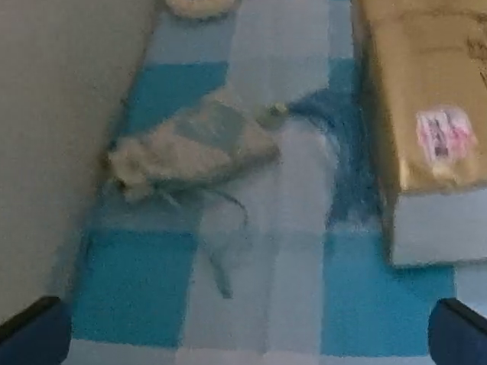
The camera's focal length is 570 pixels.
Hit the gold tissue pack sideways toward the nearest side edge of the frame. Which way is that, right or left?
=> right
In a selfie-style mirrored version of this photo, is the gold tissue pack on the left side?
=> yes
